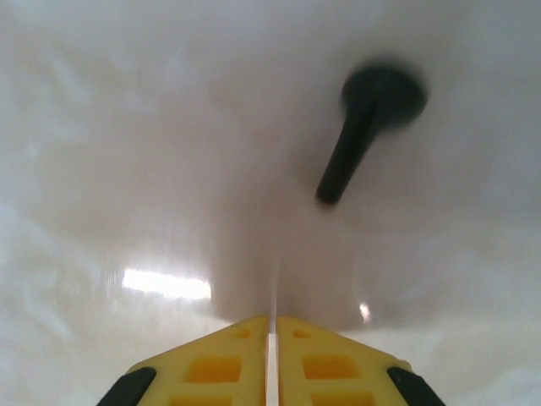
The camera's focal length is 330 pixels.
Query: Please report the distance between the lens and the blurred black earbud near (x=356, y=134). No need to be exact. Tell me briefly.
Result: Roughly 3 in from the viewpoint.
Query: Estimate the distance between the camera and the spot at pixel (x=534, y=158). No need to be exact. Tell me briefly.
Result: Maybe 3 in.
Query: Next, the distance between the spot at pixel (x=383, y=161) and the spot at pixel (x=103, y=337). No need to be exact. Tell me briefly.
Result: About 4 in.
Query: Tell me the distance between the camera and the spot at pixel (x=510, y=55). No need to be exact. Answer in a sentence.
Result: It's roughly 3 in from the lens.
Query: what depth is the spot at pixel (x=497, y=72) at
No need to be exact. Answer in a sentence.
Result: The depth is 3 in.
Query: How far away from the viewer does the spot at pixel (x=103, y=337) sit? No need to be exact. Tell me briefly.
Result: 4 in.
